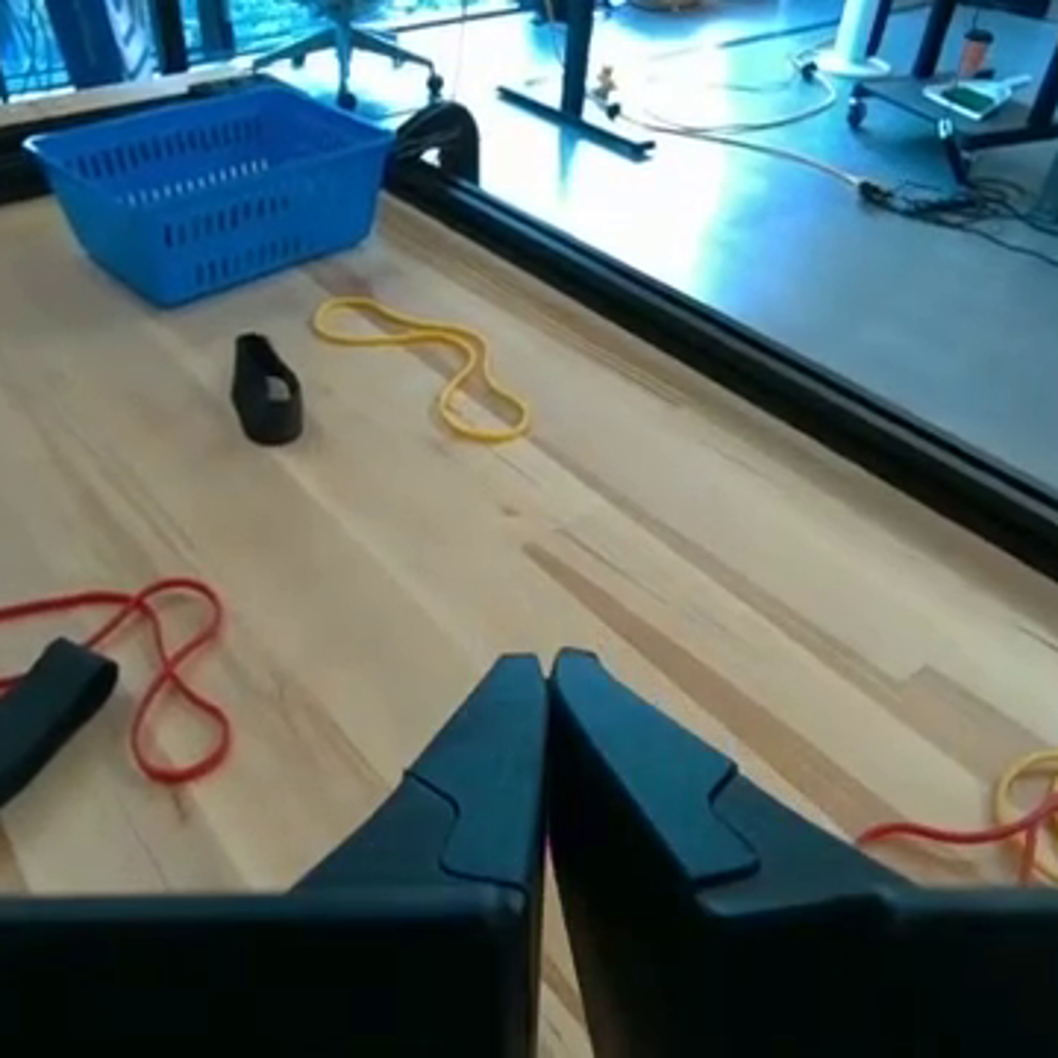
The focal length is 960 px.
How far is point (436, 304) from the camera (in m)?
0.465
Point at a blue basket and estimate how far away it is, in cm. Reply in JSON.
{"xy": [218, 189], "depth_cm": 43.2}
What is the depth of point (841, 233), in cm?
256.6
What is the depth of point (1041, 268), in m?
2.422
